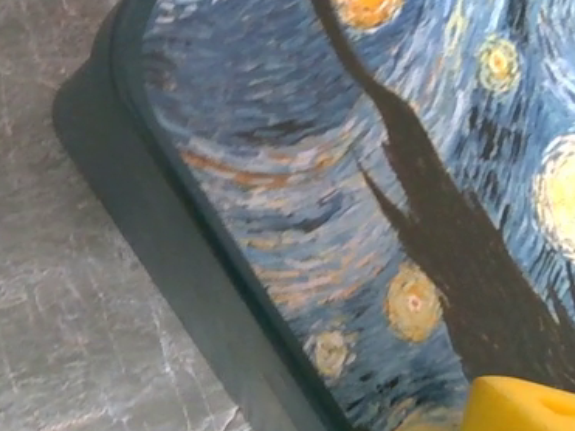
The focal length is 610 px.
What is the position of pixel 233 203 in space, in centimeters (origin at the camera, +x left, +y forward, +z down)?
(0.7, 8.1, -0.2)

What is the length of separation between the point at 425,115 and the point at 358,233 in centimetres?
2.1

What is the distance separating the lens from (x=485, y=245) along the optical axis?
10.1 centimetres

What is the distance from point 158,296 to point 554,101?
0.098 metres

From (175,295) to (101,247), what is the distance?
0.081 feet

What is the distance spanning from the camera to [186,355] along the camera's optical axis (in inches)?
6.20

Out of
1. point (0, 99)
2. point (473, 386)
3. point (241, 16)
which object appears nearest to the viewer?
point (241, 16)

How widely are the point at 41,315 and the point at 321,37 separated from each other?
0.314 ft

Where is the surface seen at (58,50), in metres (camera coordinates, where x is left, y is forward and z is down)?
(0.055, 0.138, -0.039)

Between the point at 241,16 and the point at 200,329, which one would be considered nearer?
the point at 241,16

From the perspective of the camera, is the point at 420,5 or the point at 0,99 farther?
the point at 0,99

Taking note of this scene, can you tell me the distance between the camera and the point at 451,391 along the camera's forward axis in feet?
0.322

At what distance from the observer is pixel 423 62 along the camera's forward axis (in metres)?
0.094

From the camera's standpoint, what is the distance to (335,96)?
0.286ft

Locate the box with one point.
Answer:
[457,117]

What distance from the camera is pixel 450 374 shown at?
9.8cm

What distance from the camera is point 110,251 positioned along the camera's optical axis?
0.481 ft

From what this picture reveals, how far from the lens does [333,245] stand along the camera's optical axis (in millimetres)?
88
